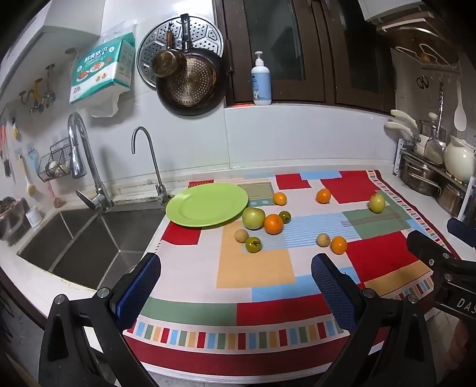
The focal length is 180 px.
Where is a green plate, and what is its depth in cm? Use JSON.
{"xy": [205, 204], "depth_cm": 49.6}
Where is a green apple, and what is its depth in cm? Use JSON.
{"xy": [377, 202], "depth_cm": 36.7}
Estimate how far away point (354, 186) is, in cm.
50.9
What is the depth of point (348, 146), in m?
0.565
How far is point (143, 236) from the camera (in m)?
0.435
